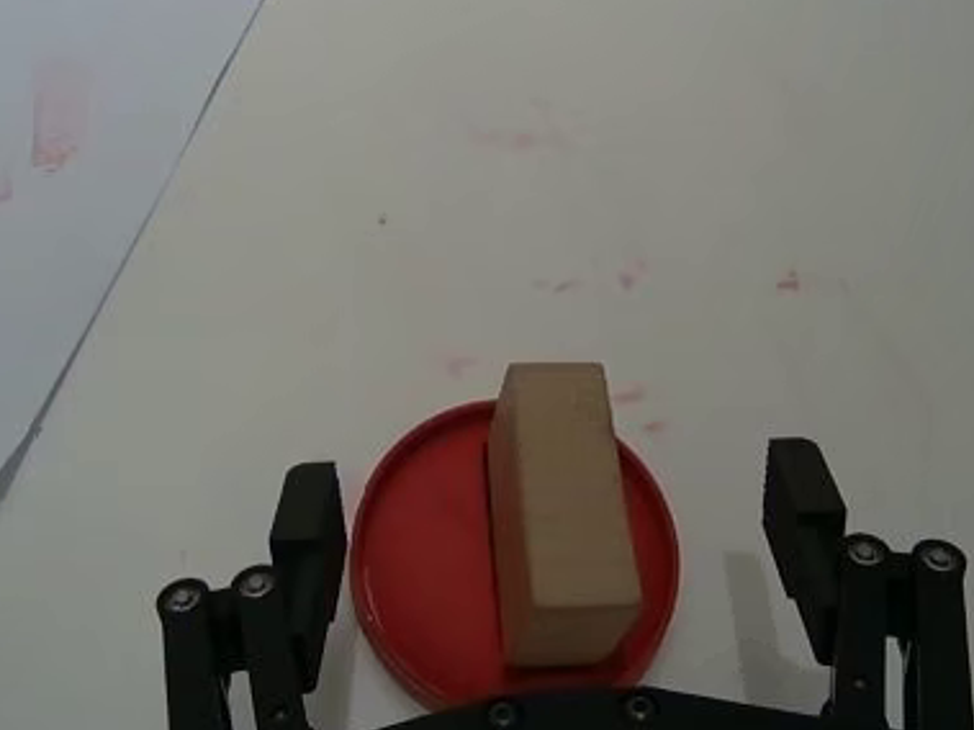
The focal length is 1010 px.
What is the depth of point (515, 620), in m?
0.187
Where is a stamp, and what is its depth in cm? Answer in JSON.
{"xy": [556, 510], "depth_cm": 18.4}
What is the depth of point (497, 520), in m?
0.208
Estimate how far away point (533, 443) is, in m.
0.192
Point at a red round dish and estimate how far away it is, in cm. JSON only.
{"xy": [407, 561], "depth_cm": 20.8}
